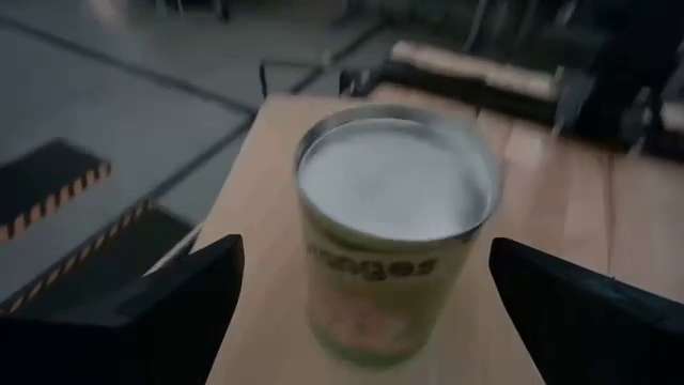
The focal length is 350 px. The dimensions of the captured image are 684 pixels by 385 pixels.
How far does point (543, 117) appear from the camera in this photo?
0.571m

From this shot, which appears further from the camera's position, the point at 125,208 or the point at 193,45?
the point at 193,45

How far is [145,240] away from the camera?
1416 millimetres

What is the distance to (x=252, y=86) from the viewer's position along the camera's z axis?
236.3 cm

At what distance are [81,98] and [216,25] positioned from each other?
57.38 inches

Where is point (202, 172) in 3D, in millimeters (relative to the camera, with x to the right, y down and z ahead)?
(-707, -116, 1721)

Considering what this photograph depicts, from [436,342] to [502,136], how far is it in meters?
0.467

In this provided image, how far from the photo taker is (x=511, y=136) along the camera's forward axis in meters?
0.553

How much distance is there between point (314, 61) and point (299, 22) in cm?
84.4

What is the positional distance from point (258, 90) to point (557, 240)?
2.229 metres

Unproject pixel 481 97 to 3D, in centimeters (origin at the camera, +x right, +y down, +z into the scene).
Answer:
(24.2, -17.3, 60.7)

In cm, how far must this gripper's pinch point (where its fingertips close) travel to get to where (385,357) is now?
7.9

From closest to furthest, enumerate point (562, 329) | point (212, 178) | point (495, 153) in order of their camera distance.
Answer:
1. point (562, 329)
2. point (495, 153)
3. point (212, 178)

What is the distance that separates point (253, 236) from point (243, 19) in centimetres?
363.6

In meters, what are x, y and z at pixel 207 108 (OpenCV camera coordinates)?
(-0.852, -0.546, 2.153)

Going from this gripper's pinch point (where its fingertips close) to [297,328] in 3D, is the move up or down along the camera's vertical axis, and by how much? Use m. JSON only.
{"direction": "down", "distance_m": 0.047}

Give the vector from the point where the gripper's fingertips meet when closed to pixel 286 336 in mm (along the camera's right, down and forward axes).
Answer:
(-38, 50, 60)

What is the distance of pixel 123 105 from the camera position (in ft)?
7.086

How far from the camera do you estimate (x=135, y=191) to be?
1616 mm

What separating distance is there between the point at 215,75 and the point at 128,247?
5.022ft

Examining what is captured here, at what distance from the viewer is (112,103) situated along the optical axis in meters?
2.175

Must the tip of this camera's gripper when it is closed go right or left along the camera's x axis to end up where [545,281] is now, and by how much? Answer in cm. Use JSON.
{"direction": "right", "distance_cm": 3.9}

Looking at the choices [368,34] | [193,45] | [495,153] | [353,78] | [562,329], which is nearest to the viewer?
[562,329]

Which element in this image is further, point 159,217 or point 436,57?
point 159,217

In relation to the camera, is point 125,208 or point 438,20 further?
point 438,20

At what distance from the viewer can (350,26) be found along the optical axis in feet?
10.649

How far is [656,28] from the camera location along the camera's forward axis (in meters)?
0.428
